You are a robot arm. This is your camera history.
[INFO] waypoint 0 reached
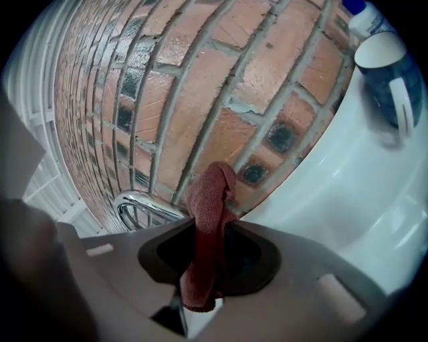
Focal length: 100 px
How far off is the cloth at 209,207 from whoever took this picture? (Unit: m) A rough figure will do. ~0.09m
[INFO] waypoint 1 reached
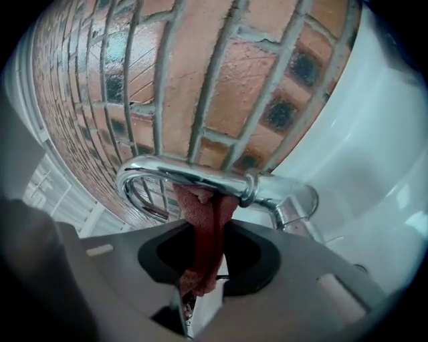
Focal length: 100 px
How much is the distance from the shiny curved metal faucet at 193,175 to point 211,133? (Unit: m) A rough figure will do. ~0.06m
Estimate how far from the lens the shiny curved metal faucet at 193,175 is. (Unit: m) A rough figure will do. ~0.10m
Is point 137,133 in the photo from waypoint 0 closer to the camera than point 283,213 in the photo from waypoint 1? no
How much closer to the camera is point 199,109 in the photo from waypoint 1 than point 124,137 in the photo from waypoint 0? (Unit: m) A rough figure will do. 0.04m
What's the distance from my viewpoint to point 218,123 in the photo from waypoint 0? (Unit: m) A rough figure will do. ~0.12m
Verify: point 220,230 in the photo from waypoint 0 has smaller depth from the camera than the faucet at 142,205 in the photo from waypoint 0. yes
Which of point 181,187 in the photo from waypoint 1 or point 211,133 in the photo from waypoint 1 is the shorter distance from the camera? point 181,187 in the photo from waypoint 1
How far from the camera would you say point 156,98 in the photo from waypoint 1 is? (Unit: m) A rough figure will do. ~0.11m
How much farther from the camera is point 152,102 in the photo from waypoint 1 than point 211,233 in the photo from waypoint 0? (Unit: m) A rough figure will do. 0.03m
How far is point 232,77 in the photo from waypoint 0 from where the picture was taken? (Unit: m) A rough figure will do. ~0.09m
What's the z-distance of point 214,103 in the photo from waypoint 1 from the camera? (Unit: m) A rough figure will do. ~0.11m
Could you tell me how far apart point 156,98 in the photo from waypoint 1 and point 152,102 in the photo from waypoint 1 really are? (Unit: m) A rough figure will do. ~0.01m
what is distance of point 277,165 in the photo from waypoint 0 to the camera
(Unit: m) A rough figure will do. ~0.13m
